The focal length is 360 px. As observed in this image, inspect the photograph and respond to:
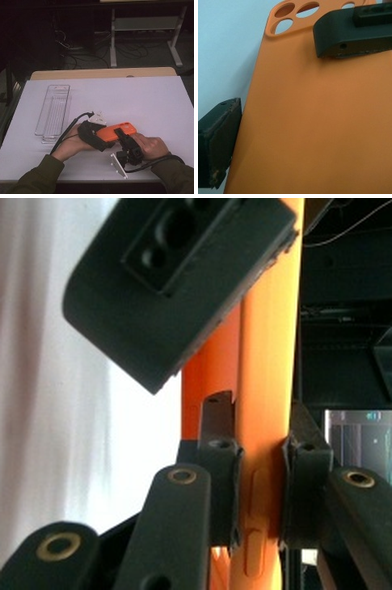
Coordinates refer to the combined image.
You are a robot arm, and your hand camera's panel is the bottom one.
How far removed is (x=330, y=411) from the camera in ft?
4.146

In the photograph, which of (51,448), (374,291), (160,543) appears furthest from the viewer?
(374,291)

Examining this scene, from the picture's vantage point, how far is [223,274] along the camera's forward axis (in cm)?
5.3

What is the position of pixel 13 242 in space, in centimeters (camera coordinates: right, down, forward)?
(-6.5, -5.4, 13.0)

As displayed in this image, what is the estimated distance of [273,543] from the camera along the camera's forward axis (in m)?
0.079

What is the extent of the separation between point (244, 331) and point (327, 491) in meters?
0.035

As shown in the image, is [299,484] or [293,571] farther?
[293,571]

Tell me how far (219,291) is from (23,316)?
0.106 meters

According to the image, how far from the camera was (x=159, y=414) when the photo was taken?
0.253 meters

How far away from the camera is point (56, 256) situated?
15.2 centimetres

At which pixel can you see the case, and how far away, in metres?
[268,361], 0.073 metres

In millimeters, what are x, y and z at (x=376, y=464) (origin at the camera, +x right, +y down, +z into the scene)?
(638, 251, 1218)

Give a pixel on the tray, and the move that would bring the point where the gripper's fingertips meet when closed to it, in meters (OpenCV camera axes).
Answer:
[366,443], offset (0.592, 0.170, 1.115)

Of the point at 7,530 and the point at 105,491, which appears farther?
the point at 105,491

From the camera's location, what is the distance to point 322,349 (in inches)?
55.71

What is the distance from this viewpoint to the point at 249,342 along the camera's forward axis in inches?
2.84

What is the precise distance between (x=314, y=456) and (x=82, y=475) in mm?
126

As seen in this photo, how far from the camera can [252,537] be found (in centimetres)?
7.9

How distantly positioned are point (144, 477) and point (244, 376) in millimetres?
173
